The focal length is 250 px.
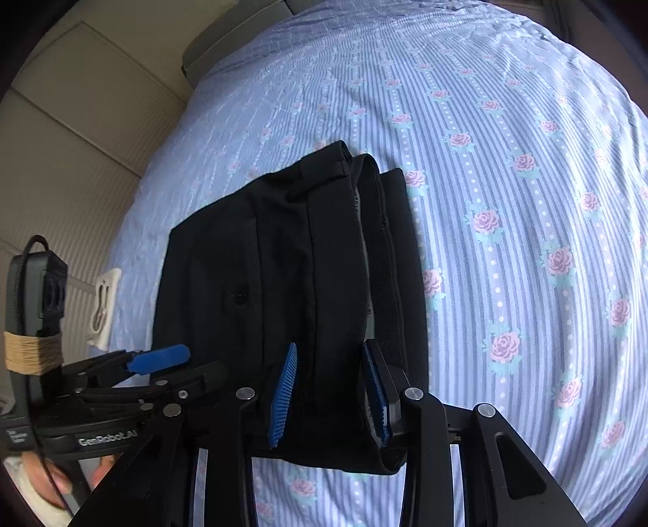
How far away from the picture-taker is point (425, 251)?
159 mm

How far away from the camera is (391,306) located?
14.7 cm

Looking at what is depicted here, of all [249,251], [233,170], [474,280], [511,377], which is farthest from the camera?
[233,170]

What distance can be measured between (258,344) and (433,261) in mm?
146

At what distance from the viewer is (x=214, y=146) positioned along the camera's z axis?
42.2cm

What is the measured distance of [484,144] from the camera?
154mm

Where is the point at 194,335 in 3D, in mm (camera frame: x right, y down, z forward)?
(-141, 60, 236)

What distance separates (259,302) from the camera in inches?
7.85

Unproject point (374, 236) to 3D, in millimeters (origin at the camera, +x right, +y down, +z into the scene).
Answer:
(32, -29, 164)

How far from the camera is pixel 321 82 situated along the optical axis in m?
0.313

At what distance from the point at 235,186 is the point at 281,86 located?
0.278 meters

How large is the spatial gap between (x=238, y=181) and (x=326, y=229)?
0.706 ft

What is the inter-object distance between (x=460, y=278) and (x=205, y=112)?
3.007 ft

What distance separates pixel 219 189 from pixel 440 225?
0.309 metres

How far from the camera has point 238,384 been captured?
186mm

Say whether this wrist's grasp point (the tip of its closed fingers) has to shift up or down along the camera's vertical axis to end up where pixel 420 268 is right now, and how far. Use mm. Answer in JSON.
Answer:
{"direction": "up", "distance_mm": 43}

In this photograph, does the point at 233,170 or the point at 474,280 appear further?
the point at 233,170

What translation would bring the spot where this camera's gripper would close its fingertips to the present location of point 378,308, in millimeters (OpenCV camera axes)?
(31, -19, 20)

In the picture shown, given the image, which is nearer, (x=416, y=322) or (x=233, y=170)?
(x=416, y=322)

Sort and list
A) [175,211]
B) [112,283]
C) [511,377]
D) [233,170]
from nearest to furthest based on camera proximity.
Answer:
1. [511,377]
2. [233,170]
3. [175,211]
4. [112,283]

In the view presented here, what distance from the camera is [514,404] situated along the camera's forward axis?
0.099m

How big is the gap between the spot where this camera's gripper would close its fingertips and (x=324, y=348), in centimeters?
1.1

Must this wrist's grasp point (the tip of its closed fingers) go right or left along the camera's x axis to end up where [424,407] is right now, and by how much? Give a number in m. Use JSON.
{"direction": "right", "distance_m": 0.030}

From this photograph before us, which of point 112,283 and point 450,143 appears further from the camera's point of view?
point 112,283

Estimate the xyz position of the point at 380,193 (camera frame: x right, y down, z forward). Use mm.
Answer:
(40, -63, 173)

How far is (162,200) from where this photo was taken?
49.1 cm

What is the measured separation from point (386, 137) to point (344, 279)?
156mm
